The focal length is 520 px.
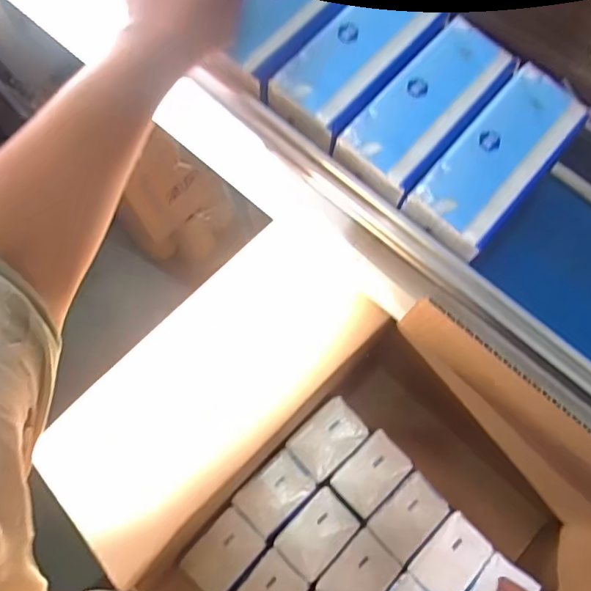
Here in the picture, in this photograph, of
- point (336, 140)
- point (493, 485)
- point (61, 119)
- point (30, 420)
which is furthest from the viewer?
point (493, 485)

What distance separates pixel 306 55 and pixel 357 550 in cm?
52.2

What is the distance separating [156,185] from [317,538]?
0.683 metres

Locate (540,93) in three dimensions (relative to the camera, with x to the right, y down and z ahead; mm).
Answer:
(172, -142, 365)

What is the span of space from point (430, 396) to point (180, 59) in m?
0.588

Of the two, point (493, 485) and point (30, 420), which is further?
point (493, 485)

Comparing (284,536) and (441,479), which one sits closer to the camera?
(284,536)

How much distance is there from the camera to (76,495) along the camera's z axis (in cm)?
48.4

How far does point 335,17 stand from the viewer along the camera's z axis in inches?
15.19

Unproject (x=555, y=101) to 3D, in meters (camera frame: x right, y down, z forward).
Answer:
(0.182, -0.136, 0.362)

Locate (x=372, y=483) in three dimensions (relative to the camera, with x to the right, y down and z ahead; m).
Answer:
(0.091, 0.222, 0.610)

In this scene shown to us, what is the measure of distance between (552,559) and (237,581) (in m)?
0.392

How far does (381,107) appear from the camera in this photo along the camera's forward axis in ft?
1.196

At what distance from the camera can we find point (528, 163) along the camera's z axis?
358 millimetres

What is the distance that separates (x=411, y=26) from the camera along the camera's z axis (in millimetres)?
386

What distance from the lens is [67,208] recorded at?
0.282m

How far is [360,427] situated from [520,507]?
0.974ft

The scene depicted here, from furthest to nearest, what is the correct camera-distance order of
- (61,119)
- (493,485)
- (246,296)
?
(493,485)
(246,296)
(61,119)

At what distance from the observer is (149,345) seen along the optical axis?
21.13 inches

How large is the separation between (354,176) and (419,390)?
464 mm

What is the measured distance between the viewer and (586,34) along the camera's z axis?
1175 mm

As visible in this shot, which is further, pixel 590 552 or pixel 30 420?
pixel 590 552

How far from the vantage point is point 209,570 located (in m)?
0.588
